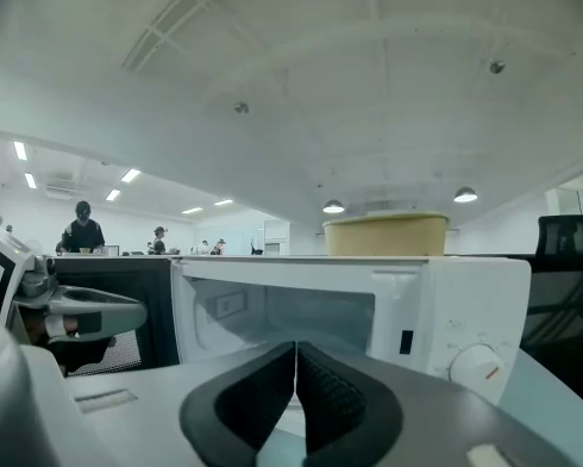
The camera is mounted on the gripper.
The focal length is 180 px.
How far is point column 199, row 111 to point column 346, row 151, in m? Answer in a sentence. The 3D distance between point column 199, row 111 and point column 346, row 151 comes to 2.69 m.
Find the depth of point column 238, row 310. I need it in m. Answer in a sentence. The estimated depth of point column 238, row 310 from the camera is 0.41 m.
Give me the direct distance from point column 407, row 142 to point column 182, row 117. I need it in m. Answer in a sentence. The segment joining point column 407, row 142 and point column 182, row 117 has a length of 3.71 m.
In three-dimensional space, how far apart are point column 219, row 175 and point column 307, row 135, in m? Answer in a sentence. The segment joining point column 219, row 175 and point column 307, row 135 has a length of 1.71 m.
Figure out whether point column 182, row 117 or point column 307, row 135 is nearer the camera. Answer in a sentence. Point column 307, row 135 and point column 182, row 117 differ in depth, and the closer of them is point column 182, row 117.
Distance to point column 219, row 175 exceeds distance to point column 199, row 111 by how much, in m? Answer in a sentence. Along the viewing axis, point column 219, row 175 lies beyond point column 199, row 111 by 0.64 m.
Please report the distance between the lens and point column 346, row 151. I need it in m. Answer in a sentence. Point column 346, row 151 appears at a camera distance of 3.42 m.
